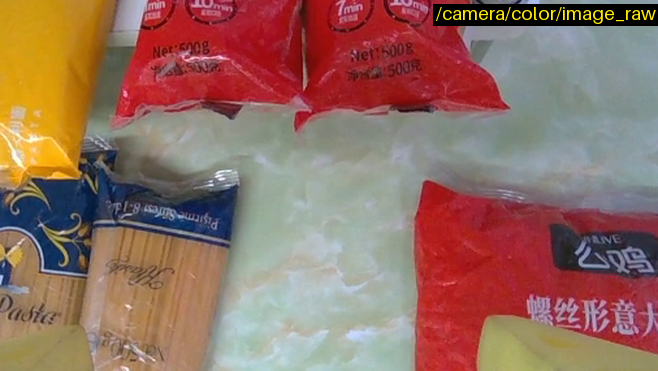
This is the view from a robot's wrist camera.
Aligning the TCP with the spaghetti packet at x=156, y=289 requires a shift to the left.
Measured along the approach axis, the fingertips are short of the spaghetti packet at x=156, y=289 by 131 mm.
